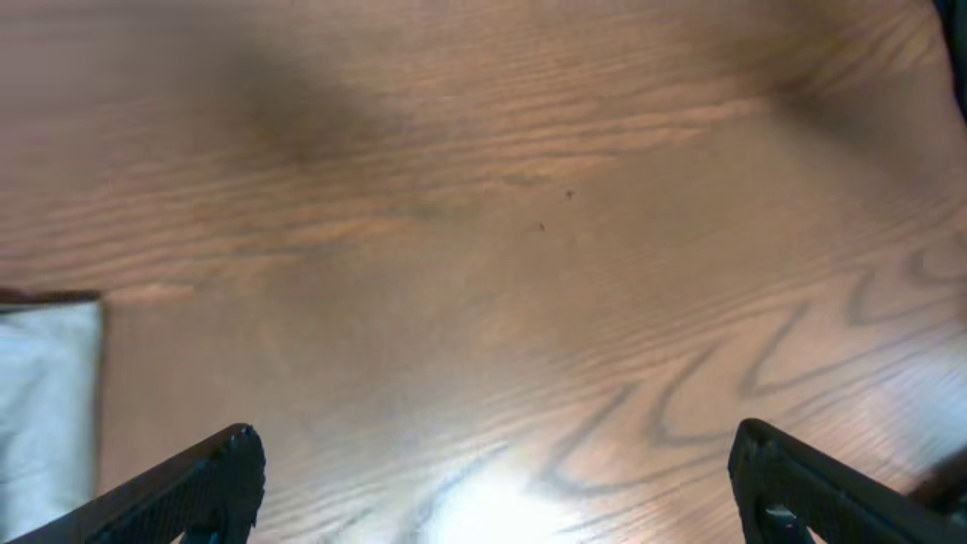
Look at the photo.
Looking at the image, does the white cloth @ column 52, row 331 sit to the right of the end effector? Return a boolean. False
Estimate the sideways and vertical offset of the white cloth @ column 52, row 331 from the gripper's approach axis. 0.258 m to the left; 0.085 m down
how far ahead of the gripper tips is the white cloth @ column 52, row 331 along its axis About 0.171 m
